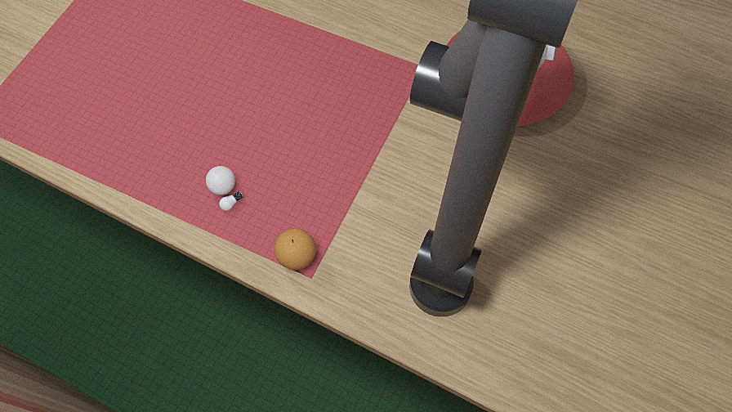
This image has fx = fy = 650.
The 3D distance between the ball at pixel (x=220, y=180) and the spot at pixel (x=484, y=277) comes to 43.8 cm.
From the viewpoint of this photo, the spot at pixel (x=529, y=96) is 113.9 cm away.
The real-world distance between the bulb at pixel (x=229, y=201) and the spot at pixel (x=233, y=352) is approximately 89.2 cm.
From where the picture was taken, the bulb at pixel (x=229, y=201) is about 104.1 cm away.
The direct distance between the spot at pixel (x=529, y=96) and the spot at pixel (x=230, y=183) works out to 53.5 cm.
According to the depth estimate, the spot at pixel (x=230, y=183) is 104.1 cm from the camera.
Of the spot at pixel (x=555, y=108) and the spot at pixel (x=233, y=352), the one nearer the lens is the spot at pixel (x=555, y=108).
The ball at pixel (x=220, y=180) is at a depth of 103.1 cm.
